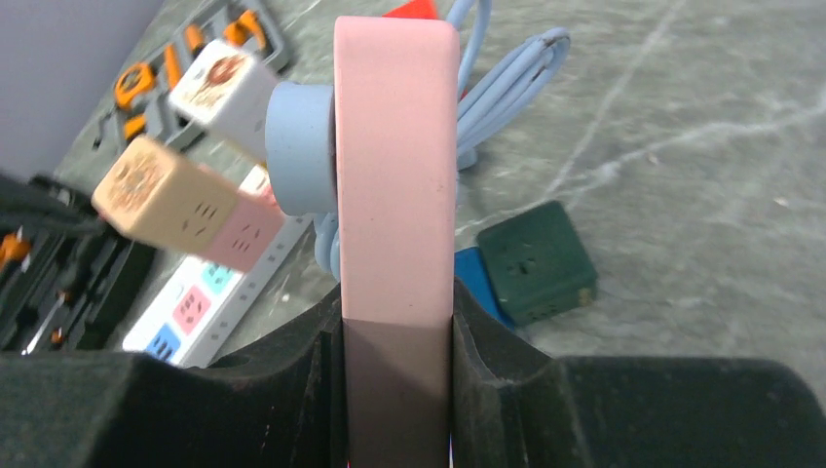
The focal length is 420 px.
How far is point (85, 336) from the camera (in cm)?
41.7
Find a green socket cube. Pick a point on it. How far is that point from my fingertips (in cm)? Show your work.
Where the fingertips would meet: pixel (404, 285), depth ≈ 14.9 cm
Green socket cube: pixel (535, 255), depth ≈ 24.6 cm
Ahead = object depth − fingertip depth = 24.6 − 14.9 = 9.7 cm
Right of the fingertips ≈ 7.2 cm
Down from the fingertips ≈ -0.5 cm
Distance = √(ahead² + right² + down²) = √(9.7² + 7.2² + (-0.5)²) = 12.1 cm
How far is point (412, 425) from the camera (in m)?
0.106
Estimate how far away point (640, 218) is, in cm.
28.6
